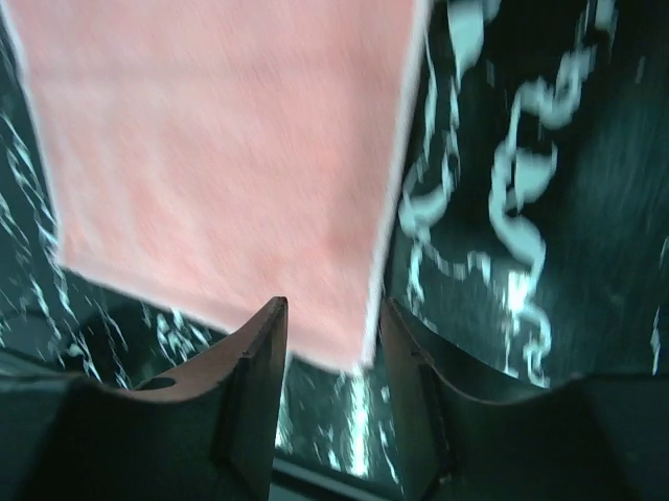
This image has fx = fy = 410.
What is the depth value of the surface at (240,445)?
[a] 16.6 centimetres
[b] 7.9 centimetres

b

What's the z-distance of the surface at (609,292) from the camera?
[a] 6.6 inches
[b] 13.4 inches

a

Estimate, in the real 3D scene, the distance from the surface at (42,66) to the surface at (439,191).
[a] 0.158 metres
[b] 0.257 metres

b

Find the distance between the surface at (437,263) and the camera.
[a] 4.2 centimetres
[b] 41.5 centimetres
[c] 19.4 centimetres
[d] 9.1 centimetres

c

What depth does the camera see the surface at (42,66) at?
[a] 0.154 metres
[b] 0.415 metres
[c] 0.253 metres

c

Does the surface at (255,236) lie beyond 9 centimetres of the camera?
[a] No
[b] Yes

b

